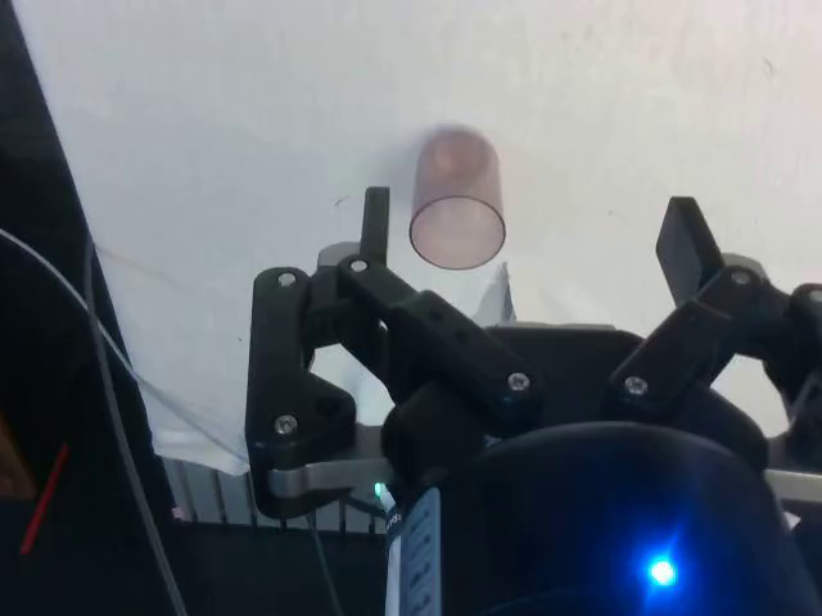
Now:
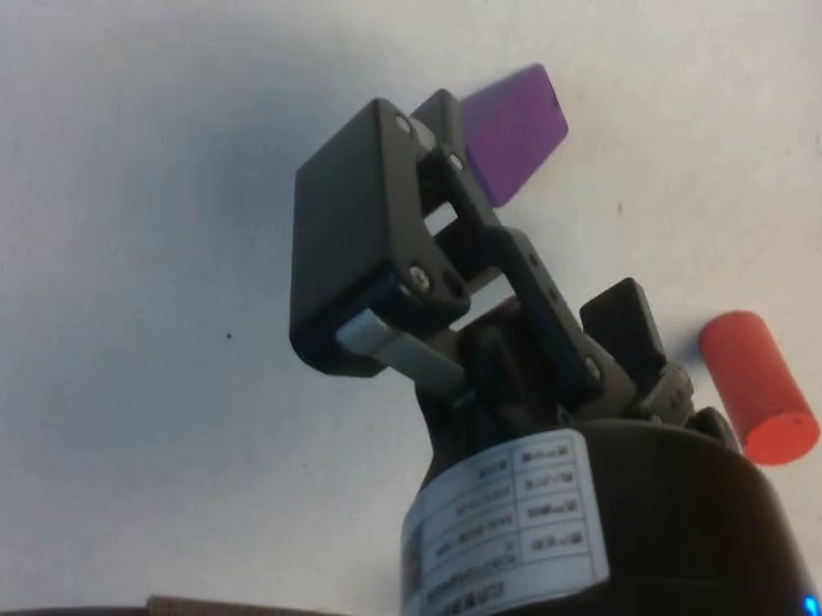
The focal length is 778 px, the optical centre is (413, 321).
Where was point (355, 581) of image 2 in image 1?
[368, 169]
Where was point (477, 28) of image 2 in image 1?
out of view
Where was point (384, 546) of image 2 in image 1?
[385, 131]
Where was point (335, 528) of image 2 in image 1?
[348, 113]
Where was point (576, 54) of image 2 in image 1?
out of view
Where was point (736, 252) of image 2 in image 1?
out of view
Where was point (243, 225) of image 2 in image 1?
out of view
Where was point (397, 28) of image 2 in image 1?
out of view
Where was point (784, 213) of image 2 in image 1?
out of view
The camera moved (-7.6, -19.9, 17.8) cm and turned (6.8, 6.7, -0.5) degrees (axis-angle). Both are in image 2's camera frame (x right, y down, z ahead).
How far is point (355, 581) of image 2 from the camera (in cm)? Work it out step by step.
Same point in image 1: (368, 169)
Lens distortion: small
Corrected for the turn = (368, 169) rotated by (-6.8, -6.7, 0.5) degrees = (278, 261)
Disparity in y = 261 - 581 = -320 px
Pixels from centre = 261 - 321 = -60 px
Depth = (focal length * move down - pixels from centre * move ahead) / disparity = (778 * (-19.9) - (-60) * 17.8) / (-320) = (-15482.2 - (-1068)) / (-320) = -14414.2 / (-320) = 45.0 cm
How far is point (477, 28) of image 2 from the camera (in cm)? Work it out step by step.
Same point in image 1: out of view, so can't triangulate
Depth by eye: about 25.0 cm
